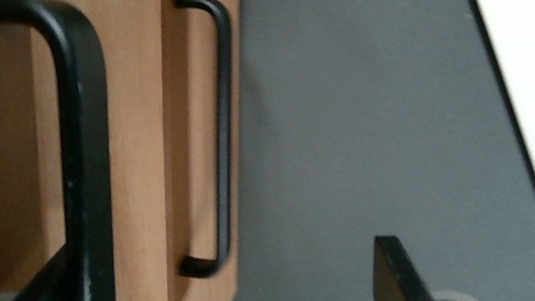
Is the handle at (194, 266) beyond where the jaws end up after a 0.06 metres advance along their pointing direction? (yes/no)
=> yes
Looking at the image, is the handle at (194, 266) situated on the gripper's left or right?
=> left
